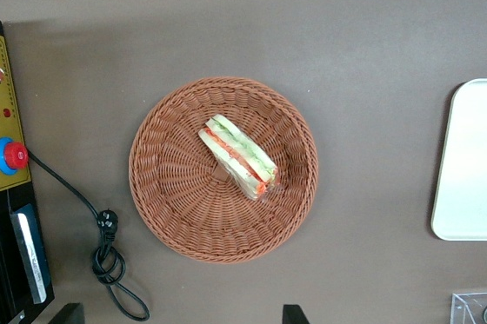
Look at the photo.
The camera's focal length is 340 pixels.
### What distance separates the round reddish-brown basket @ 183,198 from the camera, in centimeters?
57.5

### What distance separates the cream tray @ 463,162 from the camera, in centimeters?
55.1

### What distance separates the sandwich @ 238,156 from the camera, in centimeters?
47.1

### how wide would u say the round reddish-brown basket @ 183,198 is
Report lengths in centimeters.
29.1

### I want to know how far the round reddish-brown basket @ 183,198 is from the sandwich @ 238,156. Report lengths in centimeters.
14.7

